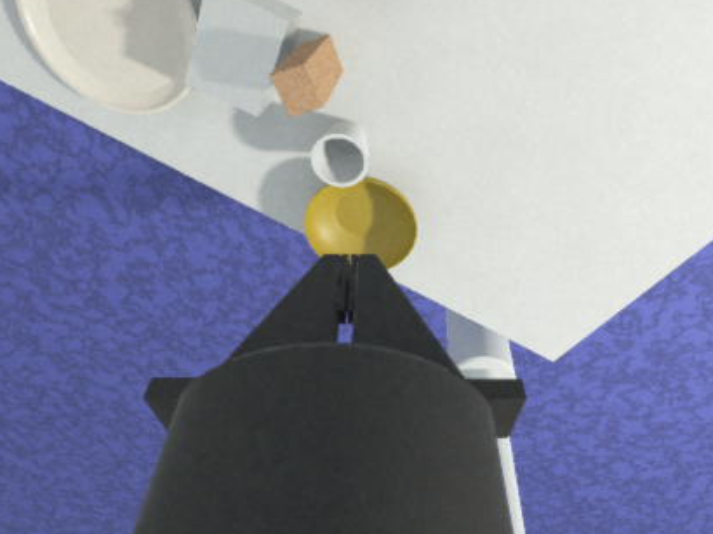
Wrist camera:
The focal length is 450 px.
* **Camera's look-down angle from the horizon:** 50 degrees
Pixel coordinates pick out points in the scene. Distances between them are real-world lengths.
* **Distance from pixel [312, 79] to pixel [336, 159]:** 0.128 metres
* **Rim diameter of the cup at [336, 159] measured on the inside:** 0.046 metres
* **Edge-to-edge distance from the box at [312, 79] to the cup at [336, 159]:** 0.036 metres
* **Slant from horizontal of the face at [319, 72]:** 89 degrees
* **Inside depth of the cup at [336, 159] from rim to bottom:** 0.049 metres
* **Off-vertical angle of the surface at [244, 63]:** 90 degrees
